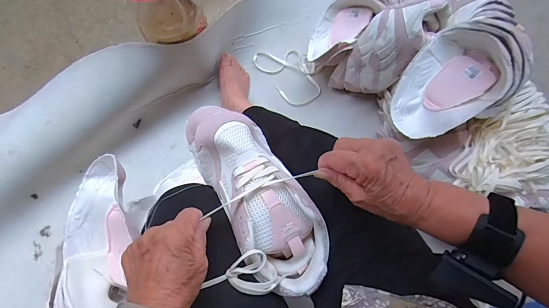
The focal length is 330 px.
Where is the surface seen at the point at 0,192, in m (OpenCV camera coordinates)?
(-0.596, 0.084, 0.712)

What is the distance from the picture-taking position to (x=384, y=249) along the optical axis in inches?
16.11

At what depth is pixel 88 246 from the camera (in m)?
0.492

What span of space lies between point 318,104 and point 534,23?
0.717 m

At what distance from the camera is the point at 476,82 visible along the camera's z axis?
0.625m

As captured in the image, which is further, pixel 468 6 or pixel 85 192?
pixel 468 6

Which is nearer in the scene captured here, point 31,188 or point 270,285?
point 270,285

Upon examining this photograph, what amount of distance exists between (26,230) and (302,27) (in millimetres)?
852

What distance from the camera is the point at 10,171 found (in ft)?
2.299

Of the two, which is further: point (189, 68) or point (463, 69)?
point (189, 68)

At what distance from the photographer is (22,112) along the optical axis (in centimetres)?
72.9

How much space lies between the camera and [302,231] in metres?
0.398

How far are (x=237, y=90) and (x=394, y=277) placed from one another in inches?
21.34

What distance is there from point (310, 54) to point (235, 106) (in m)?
0.233

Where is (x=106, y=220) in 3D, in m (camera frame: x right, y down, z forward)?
(-0.248, 0.098, 0.486)

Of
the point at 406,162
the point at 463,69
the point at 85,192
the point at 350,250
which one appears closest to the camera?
the point at 406,162

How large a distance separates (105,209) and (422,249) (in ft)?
1.423

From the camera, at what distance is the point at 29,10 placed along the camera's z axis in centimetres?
95.0

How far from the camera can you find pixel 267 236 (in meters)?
0.384

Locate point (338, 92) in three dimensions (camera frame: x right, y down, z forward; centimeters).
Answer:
(16.5, -15.8, 86.0)

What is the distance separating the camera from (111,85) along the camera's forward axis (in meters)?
0.722

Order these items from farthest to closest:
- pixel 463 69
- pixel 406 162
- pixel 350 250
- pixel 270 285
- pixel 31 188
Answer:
pixel 31 188, pixel 463 69, pixel 350 250, pixel 270 285, pixel 406 162

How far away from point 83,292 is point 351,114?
0.675 metres
